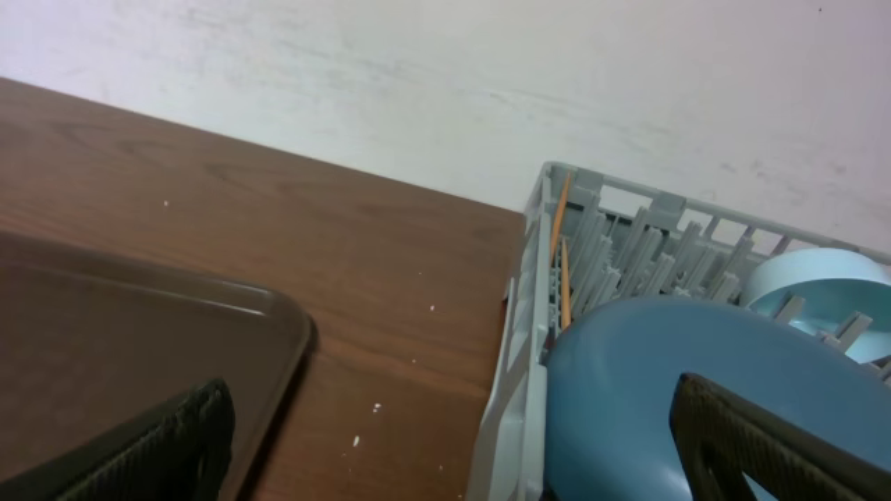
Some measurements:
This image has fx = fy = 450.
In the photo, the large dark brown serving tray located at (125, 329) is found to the left of the gripper.
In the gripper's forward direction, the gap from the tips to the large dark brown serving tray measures 18.0 centimetres.
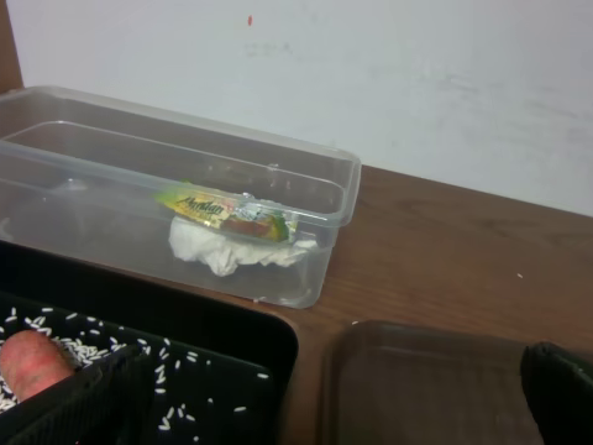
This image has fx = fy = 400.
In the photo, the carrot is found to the left of the gripper.
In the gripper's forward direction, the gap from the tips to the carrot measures 8.8 centimetres.
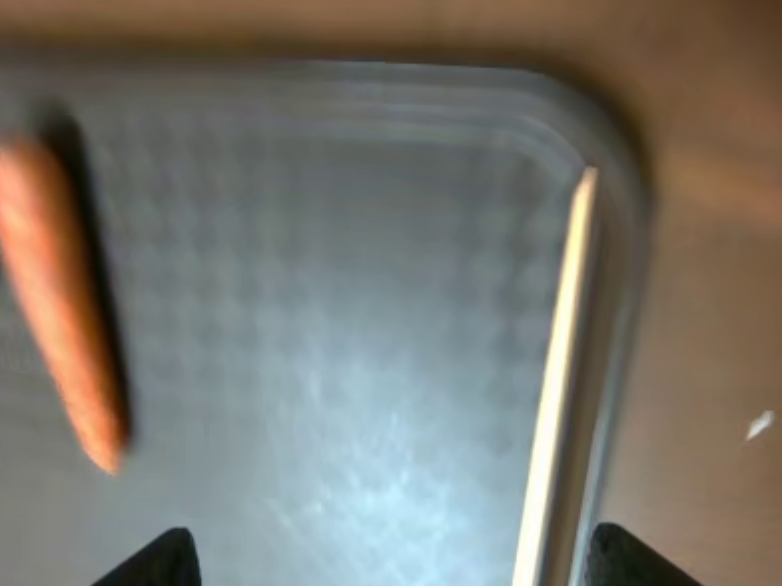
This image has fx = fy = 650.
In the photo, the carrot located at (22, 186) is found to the left of the gripper.
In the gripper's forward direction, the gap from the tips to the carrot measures 15.6 centimetres.
